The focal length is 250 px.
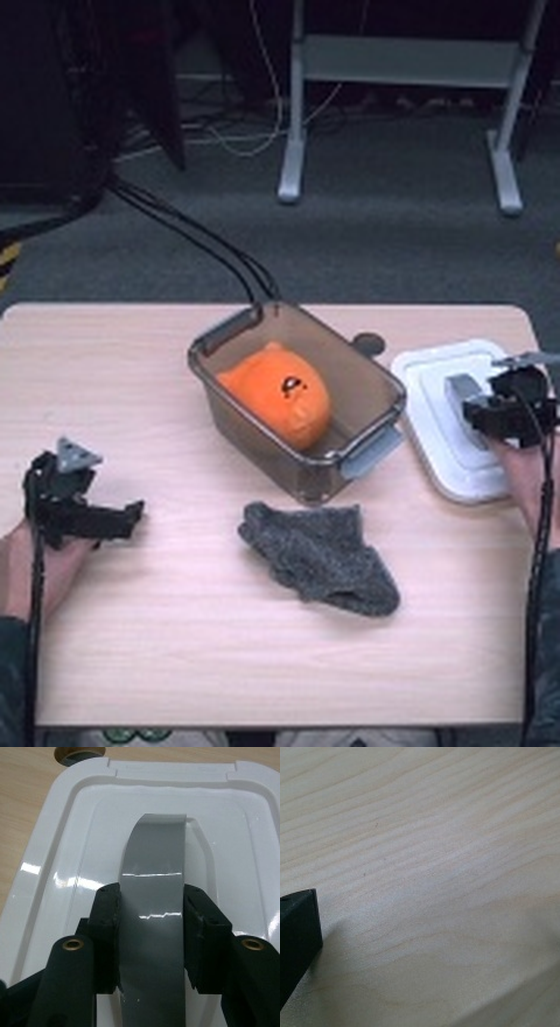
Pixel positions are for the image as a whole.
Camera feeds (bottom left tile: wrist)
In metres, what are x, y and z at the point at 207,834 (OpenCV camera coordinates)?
(0.047, -0.038, 0.182)

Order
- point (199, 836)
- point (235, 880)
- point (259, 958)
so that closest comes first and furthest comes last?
point (259, 958) → point (235, 880) → point (199, 836)

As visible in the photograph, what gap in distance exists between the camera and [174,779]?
195 mm

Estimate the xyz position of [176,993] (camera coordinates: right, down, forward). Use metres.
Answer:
(0.012, 0.034, 0.082)

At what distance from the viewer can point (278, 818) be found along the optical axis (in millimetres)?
184

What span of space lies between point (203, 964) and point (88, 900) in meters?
0.099

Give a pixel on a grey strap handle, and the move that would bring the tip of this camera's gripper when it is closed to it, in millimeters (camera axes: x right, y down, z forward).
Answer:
[153,852], offset (3, -20, -9)

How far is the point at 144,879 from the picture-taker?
9.5 cm

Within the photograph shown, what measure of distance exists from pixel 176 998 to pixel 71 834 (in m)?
0.137

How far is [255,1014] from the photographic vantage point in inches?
2.09

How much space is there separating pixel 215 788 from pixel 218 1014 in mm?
159

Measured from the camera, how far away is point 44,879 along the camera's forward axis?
162 mm

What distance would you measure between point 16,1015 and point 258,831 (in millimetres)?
182

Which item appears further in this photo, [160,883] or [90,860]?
[90,860]

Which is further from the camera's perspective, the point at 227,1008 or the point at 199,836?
the point at 199,836

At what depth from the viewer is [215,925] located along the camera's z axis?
0.072 m

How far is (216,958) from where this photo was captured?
0.243 feet

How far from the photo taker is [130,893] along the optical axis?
0.305 feet
